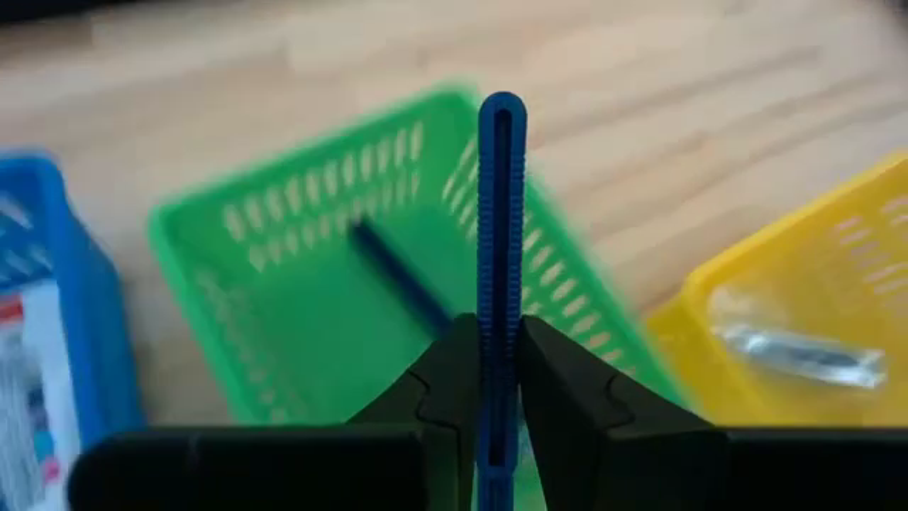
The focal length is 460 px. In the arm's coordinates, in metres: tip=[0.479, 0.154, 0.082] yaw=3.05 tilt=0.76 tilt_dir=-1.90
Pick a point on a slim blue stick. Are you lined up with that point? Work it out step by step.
Slim blue stick: pixel (501, 213)
Spot straight below the gripper: (500, 340)
Error right in the image ≈ -0.005 m
Error up in the image ≈ 0.023 m
Image right, in the arm's axes = (cos(yaw), sin(yaw)) = (cos(3.05), sin(3.05)) = (-0.996, 0.091)
Image up, in the arm's axes = (-sin(yaw), cos(yaw)) = (-0.091, -0.996)
Move = error right · image right + error up · image up = -0.005 · (-0.996, 0.091) + 0.023 · (-0.091, -0.996) = (0.003, -0.023) m
Target = tip + move = (0.479, 0.154) + (0.003, -0.023) = (0.482, 0.131) m
Length of the move = √(0.003² + (-0.023)²) = 0.023 m
Lined up (within 0.02 m)? 0.023 ≥ 0.02, so no
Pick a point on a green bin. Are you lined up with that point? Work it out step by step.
Green bin: pixel (334, 291)
Spot straight below the gripper: (500, 340)
Error right in the image ≈ -0.043 m
Error up in the image ≈ 0.035 m
Image right, in the arm's axes = (cos(yaw), sin(yaw)) = (cos(3.05), sin(3.05)) = (-0.996, 0.091)
Image up, in the arm's axes = (-sin(yaw), cos(yaw)) = (-0.091, -0.996)
Move = error right · image right + error up · image up = -0.043 · (-0.996, 0.091) + 0.035 · (-0.091, -0.996) = (0.040, -0.039) m
Target = tip + move = (0.479, 0.154) + (0.040, -0.039) = (0.519, 0.115) m
Length of the move = √(0.040² + (-0.039)²) = 0.056 m
Lined up (within 0.02 m)? 0.056 ≥ 0.02, so no
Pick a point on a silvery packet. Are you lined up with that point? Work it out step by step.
Silvery packet: pixel (795, 355)
Spot straight below the gripper: (500, 340)
Error right in the image ≈ 0.163 m
Error up in the image ≈ 0.015 m (measured in the arm's xy plane; from this camera angle, the point appears below the landing spot)
Image right, in the arm's axes = (cos(yaw), sin(yaw)) = (cos(3.05), sin(3.05)) = (-0.996, 0.091)
Image up, in the arm's axes = (-sin(yaw), cos(yaw)) = (-0.091, -0.996)
Move = error right · image right + error up · image up = 0.163 · (-0.996, 0.091) + 0.015 · (-0.091, -0.996) = (-0.164, 0.000) m
Target = tip + move = (0.479, 0.154) + (-0.164, 0.000) = (0.315, 0.154) m
Length of the move = √((-0.164)² + 0.000²) = 0.164 m
Lined up (within 0.02 m)? 0.164 ≥ 0.02, so no
